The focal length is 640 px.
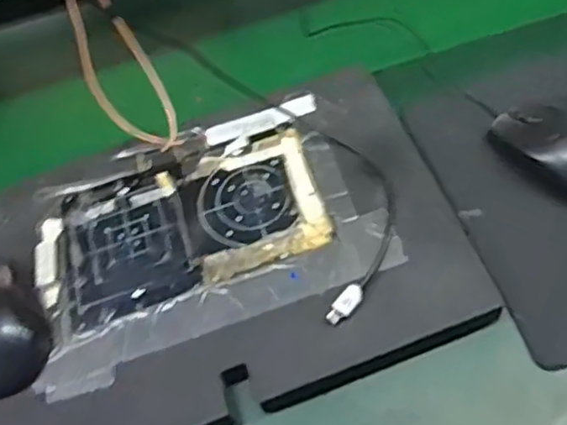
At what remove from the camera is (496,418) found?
44.9 cm

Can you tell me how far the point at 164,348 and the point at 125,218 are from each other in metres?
0.123

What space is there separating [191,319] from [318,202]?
0.134m

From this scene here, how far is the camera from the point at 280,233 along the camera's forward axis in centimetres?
51.7

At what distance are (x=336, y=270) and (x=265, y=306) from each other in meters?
0.059

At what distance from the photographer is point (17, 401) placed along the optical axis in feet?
1.539

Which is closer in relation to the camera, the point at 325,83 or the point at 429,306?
the point at 429,306

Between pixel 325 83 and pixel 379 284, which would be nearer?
pixel 379 284

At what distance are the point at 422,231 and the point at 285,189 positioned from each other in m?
0.118

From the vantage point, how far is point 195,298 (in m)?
0.497

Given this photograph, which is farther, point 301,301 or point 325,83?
point 325,83

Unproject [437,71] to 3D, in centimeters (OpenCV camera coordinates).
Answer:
(15.7, -14.4, 63.3)

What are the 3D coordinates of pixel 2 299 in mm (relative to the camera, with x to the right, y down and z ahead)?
(-207, 61, 495)

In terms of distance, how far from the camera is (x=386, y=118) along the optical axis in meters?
0.555

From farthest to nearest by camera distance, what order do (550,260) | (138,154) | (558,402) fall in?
(138,154) > (550,260) > (558,402)

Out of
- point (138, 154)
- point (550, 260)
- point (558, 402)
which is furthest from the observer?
point (138, 154)

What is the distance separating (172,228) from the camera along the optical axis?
53.3cm

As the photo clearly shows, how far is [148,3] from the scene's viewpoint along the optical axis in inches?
29.53

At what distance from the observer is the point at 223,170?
1.827ft

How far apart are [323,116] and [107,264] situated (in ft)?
0.724

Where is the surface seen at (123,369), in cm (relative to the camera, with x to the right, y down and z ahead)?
(-11.2, 10.7, 47.6)

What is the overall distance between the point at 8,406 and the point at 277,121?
0.299 metres

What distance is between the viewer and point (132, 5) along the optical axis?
29.02 inches
